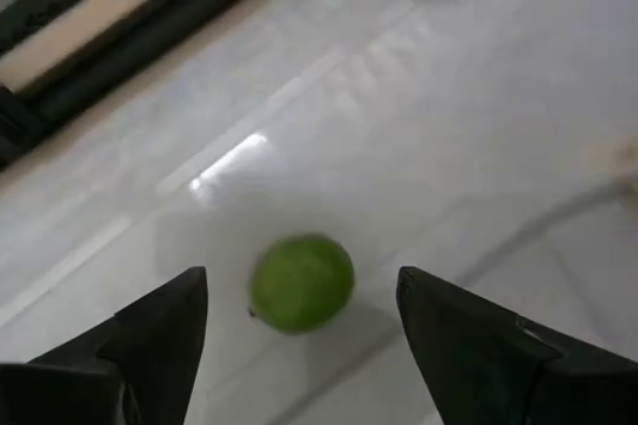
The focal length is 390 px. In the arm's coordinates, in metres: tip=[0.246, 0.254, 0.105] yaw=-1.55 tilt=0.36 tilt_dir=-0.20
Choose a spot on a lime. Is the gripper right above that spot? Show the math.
Lime: at (301, 284)
Where the gripper would land: (276, 259)
Error right in the picture ≈ 0.011 m
Error up in the picture ≈ -0.011 m
Picture right, in the arm's axes = (cos(yaw), sin(yaw)) = (cos(-1.55), sin(-1.55)) = (0.021, -1.000)
Picture up, in the arm's axes = (-sin(yaw), cos(yaw)) = (1.000, 0.021)
Move = error right * picture right + error up * picture up = 0.011 * (0.021, -1.000) + (-0.011) * (1.000, 0.021) = (-0.011, -0.011) m
Goal = tip + move = (0.246, 0.254) + (-0.011, -0.011) = (0.235, 0.243) m
Distance to move = sqrt((-0.011)^2 + (-0.011)^2) = 0.016 m
Lined up (within 0.02 m)? 0.016 < 0.02, so yes
